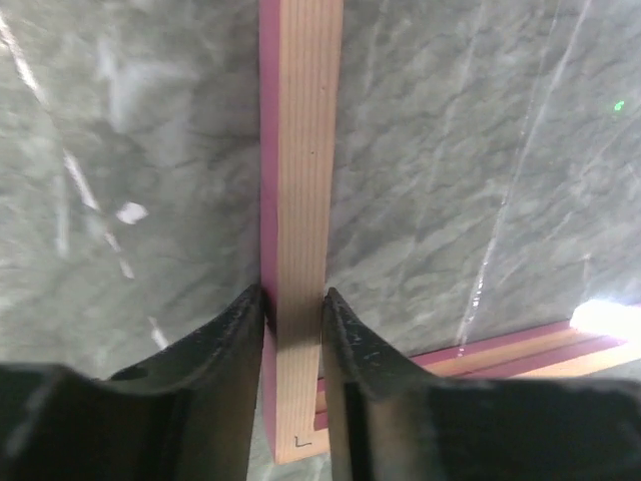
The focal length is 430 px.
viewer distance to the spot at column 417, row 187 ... 155 millimetres
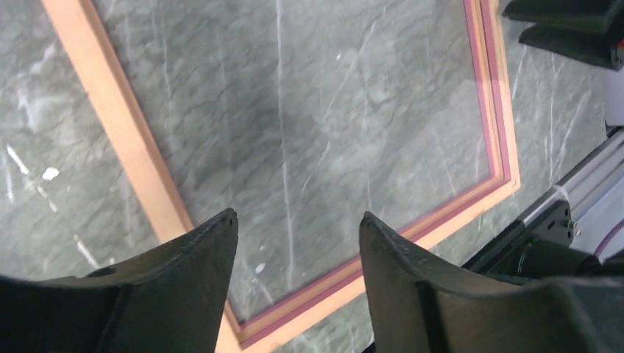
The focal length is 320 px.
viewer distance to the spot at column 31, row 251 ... 176 millimetres
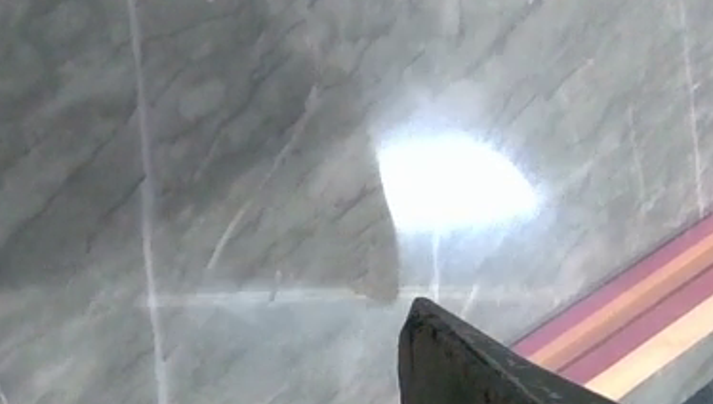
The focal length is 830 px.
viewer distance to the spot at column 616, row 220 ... 253 millimetres
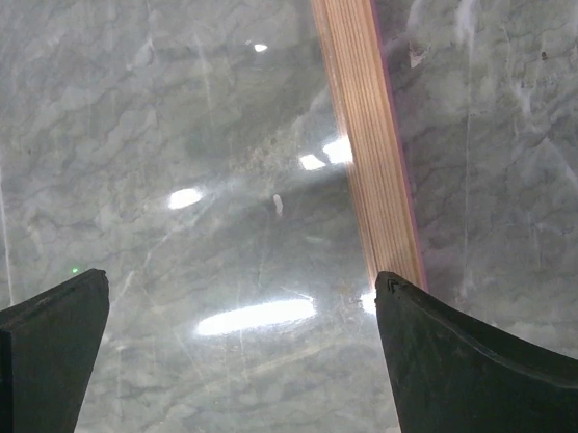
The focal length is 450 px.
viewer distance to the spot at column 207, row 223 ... 194 millimetres
